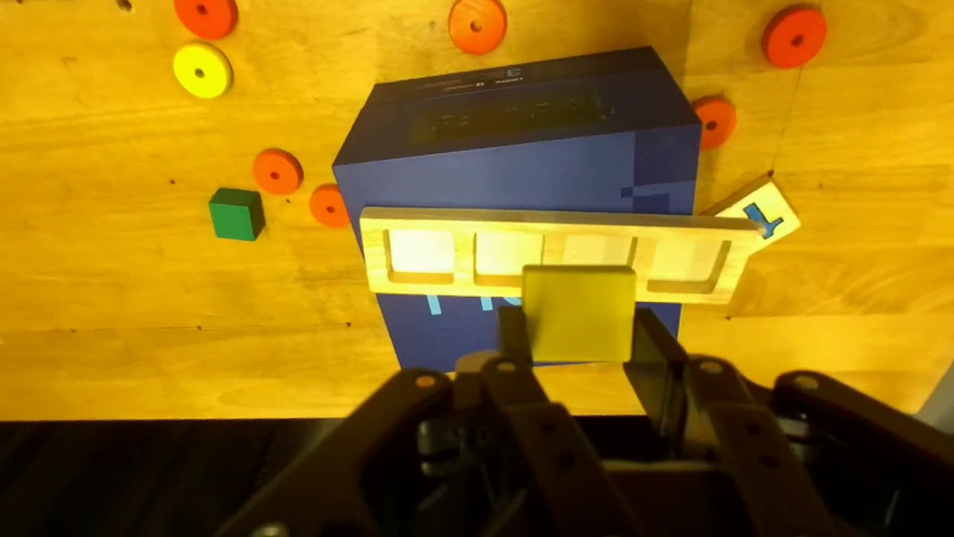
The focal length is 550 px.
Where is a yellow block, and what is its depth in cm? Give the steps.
Pixel: (580, 309)
Edges: (525, 313), (634, 313)
Size in the image = 634 − 525 = 109 px
Physical size ≈ 3.3 cm
Distance from the camera = focal length × physical size ÷ size in the image = 550 × 3.3 ÷ 109 = 16.7 cm
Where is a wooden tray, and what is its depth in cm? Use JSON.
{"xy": [463, 254], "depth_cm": 31.0}
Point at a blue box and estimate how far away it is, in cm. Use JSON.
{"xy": [514, 175], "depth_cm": 29.0}
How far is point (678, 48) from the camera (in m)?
0.363
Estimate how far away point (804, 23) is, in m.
0.342
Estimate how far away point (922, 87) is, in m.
0.372
